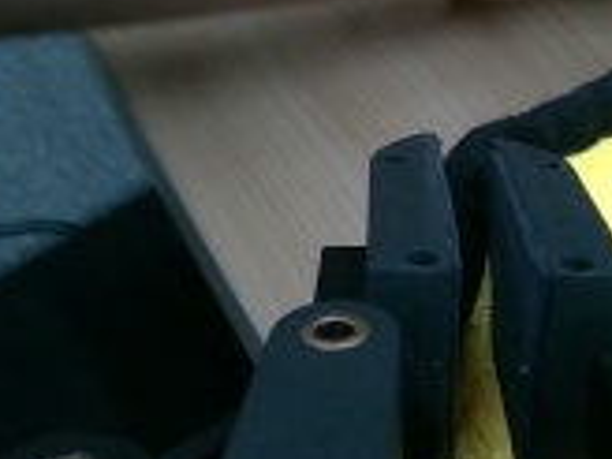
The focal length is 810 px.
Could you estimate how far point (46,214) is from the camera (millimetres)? 945 millimetres
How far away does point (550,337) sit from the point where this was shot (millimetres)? 77 millimetres
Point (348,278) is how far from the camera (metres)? 0.091 metres
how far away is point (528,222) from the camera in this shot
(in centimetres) 8.5 centimetres
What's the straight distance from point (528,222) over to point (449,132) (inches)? 4.1 inches
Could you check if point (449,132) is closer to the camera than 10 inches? yes
